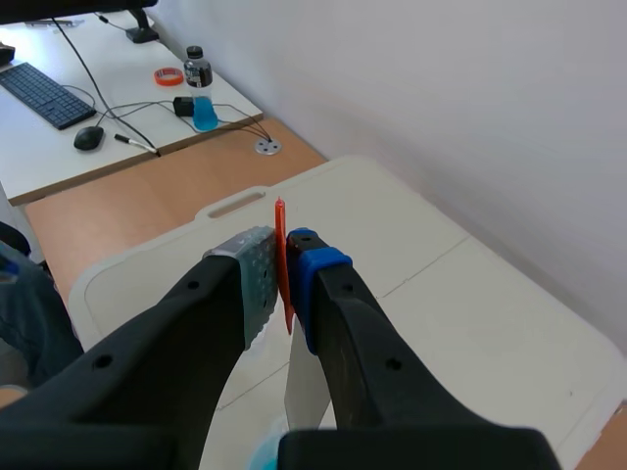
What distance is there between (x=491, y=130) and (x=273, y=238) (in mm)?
638

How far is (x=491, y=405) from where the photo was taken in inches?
17.38

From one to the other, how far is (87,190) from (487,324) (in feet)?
3.033

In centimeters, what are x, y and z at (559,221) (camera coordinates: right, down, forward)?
(40.0, -1.9, 62.9)

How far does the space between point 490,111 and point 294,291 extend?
63.8cm

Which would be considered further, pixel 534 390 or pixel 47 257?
pixel 47 257

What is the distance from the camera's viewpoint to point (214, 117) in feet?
3.689

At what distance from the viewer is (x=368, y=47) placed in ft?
2.563

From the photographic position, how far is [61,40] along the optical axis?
1415mm

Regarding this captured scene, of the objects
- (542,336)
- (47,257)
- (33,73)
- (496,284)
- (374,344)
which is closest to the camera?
(374,344)

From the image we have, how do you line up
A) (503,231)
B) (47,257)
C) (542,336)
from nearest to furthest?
(542,336) < (503,231) < (47,257)

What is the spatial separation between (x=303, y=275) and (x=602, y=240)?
65.6 cm

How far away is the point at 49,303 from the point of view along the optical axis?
1059mm

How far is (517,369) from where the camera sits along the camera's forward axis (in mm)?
473

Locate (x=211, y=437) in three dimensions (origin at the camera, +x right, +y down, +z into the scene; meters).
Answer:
(-0.113, 0.215, 0.399)

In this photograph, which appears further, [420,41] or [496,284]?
[420,41]

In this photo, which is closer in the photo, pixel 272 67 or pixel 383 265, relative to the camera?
pixel 383 265

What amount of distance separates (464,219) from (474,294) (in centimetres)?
28.3

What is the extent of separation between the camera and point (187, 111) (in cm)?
113.1

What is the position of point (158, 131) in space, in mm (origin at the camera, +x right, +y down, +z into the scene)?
(-460, -290, 1090)

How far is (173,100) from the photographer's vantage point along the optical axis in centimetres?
113.3

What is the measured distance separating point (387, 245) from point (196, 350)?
527 mm

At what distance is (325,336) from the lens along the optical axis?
0.308 feet
